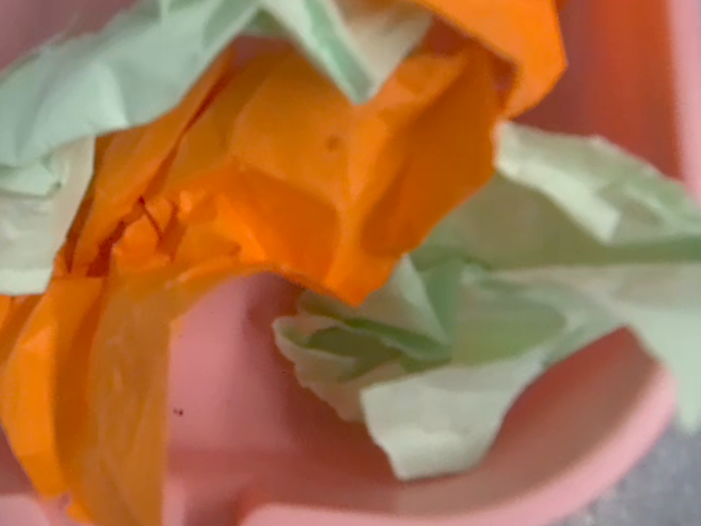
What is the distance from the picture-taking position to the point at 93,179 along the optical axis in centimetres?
8.8

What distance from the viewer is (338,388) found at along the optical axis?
0.102 metres

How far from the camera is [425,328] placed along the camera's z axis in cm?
9.5

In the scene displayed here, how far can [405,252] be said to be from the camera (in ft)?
0.287

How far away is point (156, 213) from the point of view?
9.1 cm

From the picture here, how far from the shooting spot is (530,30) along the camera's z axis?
0.082 metres

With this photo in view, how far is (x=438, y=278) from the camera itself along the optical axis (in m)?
0.095

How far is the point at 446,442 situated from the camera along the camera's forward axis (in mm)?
94

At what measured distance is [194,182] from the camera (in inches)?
3.55
